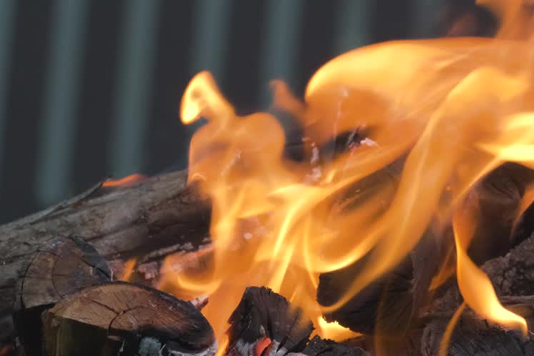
### Between the firewood near (125, 333) and the surface at (470, 147), what's closest to the camera?
firewood near (125, 333)

### Distance of the surface at (349, 218) from the lens in cm? Number only.
69.5

### Camera-to-surface at (351, 305) range in cm? Number only.
66.7

### Depth to the surface at (478, 175), please. [cm] Number only.
71.8

